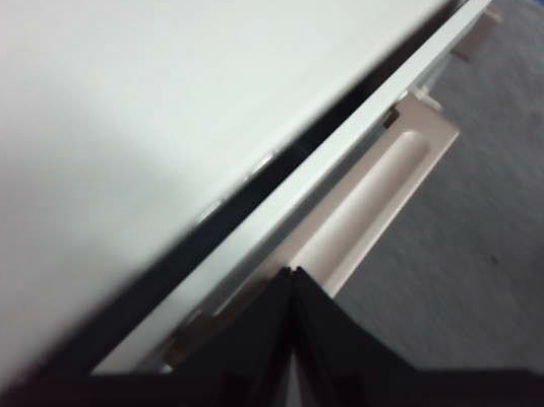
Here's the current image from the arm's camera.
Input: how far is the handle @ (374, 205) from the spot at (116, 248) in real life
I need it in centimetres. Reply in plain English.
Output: In the real scene, the spot at (116, 248) and the handle @ (374, 205) are separated by 8.0 cm, point to point.
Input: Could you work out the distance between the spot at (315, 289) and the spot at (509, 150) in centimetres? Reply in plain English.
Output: The distance from the spot at (315, 289) to the spot at (509, 150) is 37.9 cm.
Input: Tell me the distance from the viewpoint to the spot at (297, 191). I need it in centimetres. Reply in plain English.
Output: From the viewpoint of this photo, the spot at (297, 191) is 14.1 cm away.
